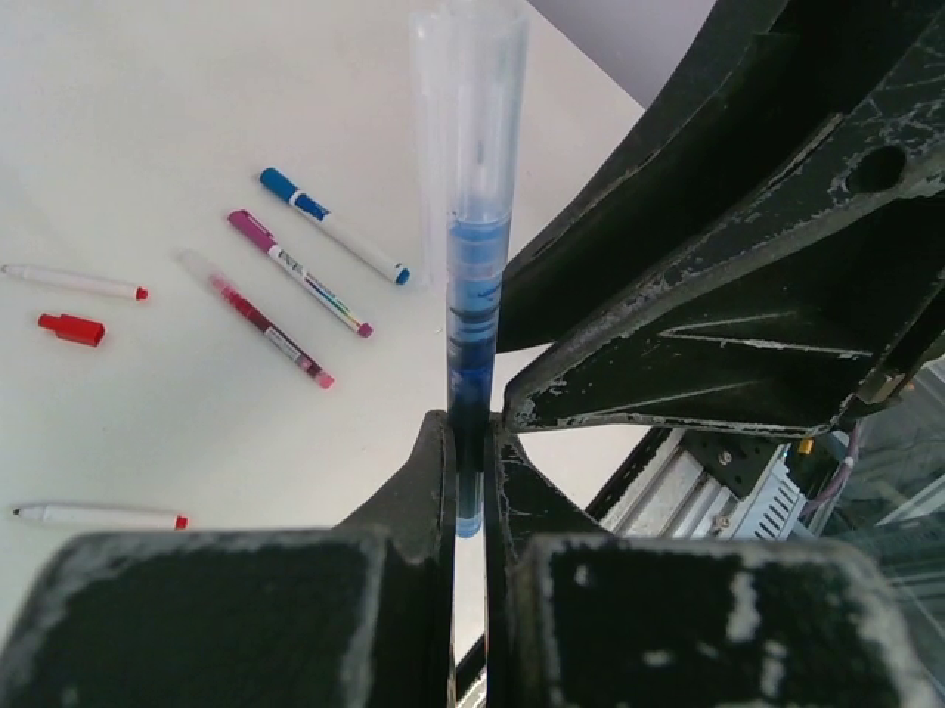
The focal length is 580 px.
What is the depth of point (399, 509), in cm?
8.5
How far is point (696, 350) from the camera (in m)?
0.13
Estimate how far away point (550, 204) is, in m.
0.57
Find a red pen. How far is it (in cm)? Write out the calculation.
Position in the image: (192, 258)
Edge pixels: (184, 253), (332, 383)
Span in the image = sqrt((332 - 184)^2 + (383 - 253)^2) = 197 px
Real span ≈ 14.7 cm
Distance = focal length * real span / span in the image = 580 * 14.7 / 197 = 43.3 cm
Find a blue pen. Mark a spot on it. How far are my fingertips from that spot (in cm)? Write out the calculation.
Where the fingertips would meet: at (468, 427), depth ≈ 14.9 cm
Blue pen: at (273, 180), depth ≈ 46.0 cm
Forward = object depth - fingertip depth = 46.0 - 14.9 = 31.1 cm
Right of the fingertips ≈ -16.1 cm
Down from the fingertips ≈ -15.9 cm
Distance = sqrt(forward^2 + right^2 + down^2) = sqrt(31.1^2 + (-16.1)^2 + (-15.9)^2) = 38.5 cm
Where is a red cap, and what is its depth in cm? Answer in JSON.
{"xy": [70, 328], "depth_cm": 35.7}
